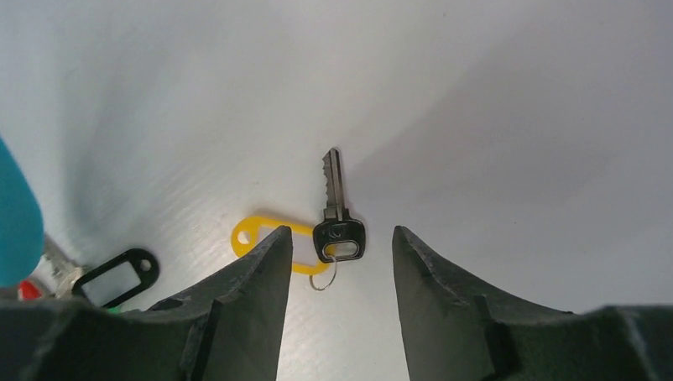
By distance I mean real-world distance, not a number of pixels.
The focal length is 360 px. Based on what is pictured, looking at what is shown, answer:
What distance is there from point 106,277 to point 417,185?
0.539 ft

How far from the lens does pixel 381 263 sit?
0.17 m

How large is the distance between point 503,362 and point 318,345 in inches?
5.74

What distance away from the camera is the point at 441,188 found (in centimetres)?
16.5

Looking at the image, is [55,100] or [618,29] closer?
[618,29]

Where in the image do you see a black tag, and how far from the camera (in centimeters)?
(117, 279), 18.7 centimeters

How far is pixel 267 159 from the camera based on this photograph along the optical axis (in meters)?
0.17

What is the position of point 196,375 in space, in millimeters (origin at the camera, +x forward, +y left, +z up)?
(58, 22, -30)

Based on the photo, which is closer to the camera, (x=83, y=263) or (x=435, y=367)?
(x=435, y=367)

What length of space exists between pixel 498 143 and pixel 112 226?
193mm

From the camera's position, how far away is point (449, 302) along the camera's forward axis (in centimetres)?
7.3

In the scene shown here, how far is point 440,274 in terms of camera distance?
0.09 meters

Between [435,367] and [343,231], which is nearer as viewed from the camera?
[435,367]

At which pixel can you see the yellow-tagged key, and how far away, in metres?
(333,203), 0.171 metres

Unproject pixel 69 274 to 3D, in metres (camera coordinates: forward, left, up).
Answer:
(0.192, 0.141, -0.044)

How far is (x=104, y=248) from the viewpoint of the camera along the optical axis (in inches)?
7.41

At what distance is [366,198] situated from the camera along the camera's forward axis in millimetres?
170

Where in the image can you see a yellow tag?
(257,231)

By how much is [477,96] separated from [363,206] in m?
0.07

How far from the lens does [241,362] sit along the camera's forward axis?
0.246 feet
